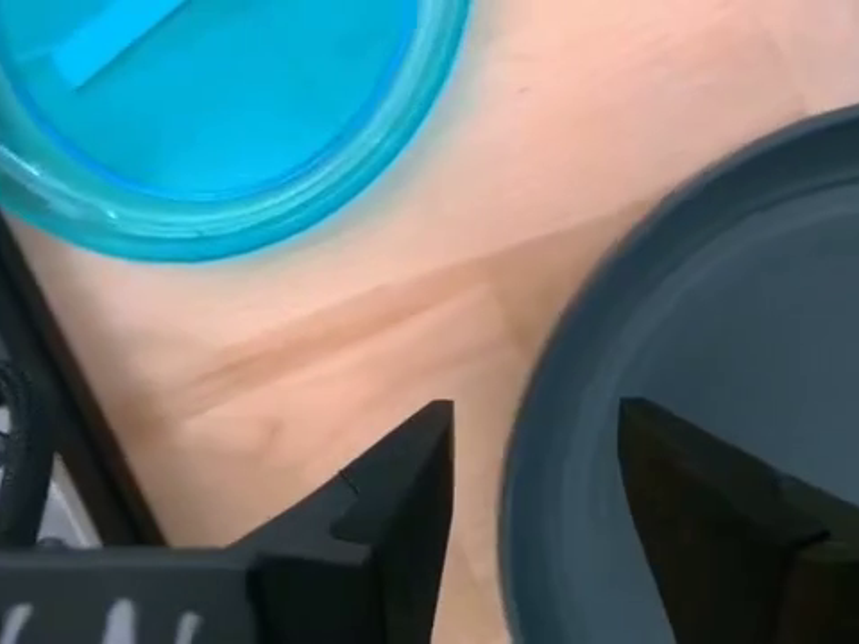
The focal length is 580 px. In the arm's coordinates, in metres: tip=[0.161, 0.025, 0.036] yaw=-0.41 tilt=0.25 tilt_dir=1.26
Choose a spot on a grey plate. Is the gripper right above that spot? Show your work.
Grey plate: at (815, 305)
Going straight down, the gripper lands at: (524, 389)
Gap right in the picture ~ 0.077 m
Gap up in the picture ~ 0.020 m
Picture right, in the arm's axes = (cos(yaw), sin(yaw)) = (cos(-0.41), sin(-0.41)) = (0.917, -0.399)
Picture up, in the arm's axes = (-sin(yaw), cos(yaw)) = (0.399, 0.917)
Move = gap right * picture right + gap up * picture up = 0.077 * (0.917, -0.399) + 0.020 * (0.399, 0.917) = (0.079, -0.012) m
Target = tip + move = (0.161, 0.025) + (0.079, -0.012) = (0.240, 0.013) m
Length of the move = sqrt(0.079**2 + (-0.012)**2) = 0.080 m
Lined up (within 0.02 m)? 0.080 >= 0.02, so no
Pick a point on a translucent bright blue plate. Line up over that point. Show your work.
Translucent bright blue plate: at (174, 126)
Going straight down, the gripper lands at: (524, 389)
Gap right in the picture ~ -0.096 m
Gap up in the picture ~ 0.071 m
Picture right, in the arm's axes = (cos(yaw), sin(yaw)) = (cos(-0.41), sin(-0.41)) = (0.917, -0.399)
Picture up, in the arm's axes = (-sin(yaw), cos(yaw)) = (0.399, 0.917)
Move = gap right * picture right + gap up * picture up = -0.096 * (0.917, -0.399) + 0.071 * (0.399, 0.917) = (-0.060, 0.103) m
Target = tip + move = (0.161, 0.025) + (-0.060, 0.103) = (0.101, 0.128) m
Length of the move = sqrt((-0.060)**2 + 0.103**2) = 0.119 m
Lined up to begin with (within 0.02 m)? 0.119 >= 0.02, so no
